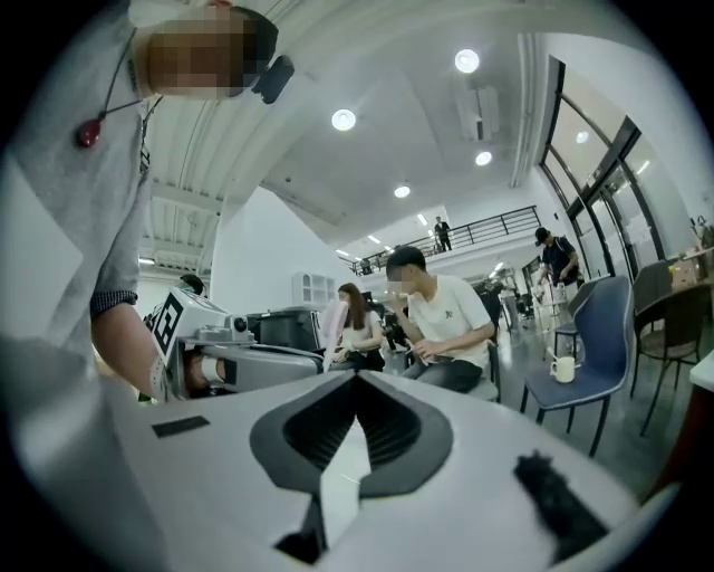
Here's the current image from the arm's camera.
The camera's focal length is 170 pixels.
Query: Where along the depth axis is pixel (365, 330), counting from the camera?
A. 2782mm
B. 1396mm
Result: B.
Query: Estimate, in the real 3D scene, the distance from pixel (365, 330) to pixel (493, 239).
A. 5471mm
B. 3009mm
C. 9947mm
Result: A.
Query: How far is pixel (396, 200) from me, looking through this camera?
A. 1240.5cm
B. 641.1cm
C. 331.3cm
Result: B.
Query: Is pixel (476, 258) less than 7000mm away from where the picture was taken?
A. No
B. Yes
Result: B.
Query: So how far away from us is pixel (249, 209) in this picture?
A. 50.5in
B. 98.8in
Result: B.
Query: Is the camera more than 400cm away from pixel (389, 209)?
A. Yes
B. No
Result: A.
